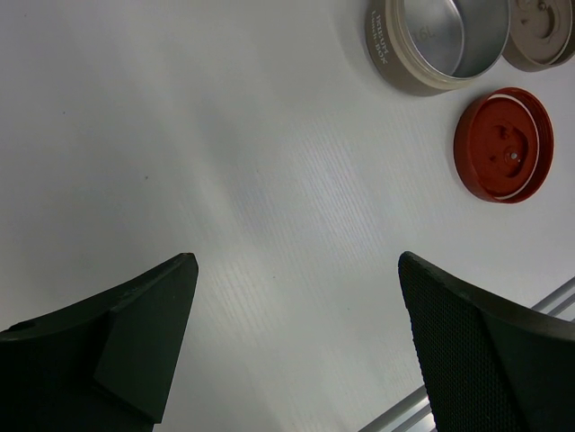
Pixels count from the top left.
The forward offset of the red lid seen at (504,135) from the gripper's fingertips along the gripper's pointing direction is 22.0 centimeters.
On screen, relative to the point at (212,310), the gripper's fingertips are higher.
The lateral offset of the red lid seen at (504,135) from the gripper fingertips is 21.9 centimeters to the right.
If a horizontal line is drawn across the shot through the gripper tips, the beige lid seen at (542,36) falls above it.
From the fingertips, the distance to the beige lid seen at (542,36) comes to 40.8 centimeters.
